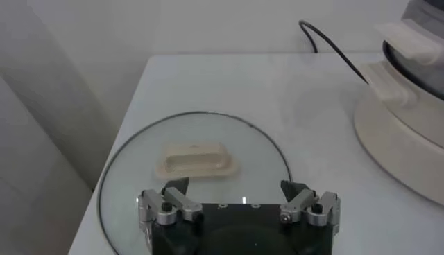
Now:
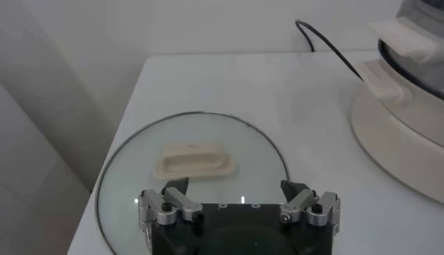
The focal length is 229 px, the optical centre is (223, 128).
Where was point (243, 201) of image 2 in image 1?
[244, 202]
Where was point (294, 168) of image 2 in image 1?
[296, 168]
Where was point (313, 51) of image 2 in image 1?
[316, 52]
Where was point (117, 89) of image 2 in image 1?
[120, 89]
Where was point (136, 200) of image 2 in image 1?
[137, 200]
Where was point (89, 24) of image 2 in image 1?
[92, 23]
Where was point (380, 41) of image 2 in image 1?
[385, 43]
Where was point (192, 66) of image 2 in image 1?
[195, 66]
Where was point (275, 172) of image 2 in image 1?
[277, 173]
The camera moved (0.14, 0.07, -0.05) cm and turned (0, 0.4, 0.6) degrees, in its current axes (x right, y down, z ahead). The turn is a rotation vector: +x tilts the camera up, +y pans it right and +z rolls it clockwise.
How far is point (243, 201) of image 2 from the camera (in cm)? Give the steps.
Same point in image 1: (244, 202)
Lens distortion: small
With the camera's turn undone = (244, 202) rotated by (0, -0.4, -0.6) degrees = (243, 202)
Disparity in y = 202 − 201 = 1 px, too small to triangulate
Estimated depth ≈ 30.7 cm
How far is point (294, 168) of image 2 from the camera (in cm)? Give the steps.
Same point in image 1: (296, 168)
Lens distortion: small
With the camera's turn undone = (296, 168) rotated by (0, -0.4, -0.6) degrees = (295, 167)
Disparity in x = 295 − 294 = 1 px, too small to triangulate
Estimated depth ≈ 34.9 cm
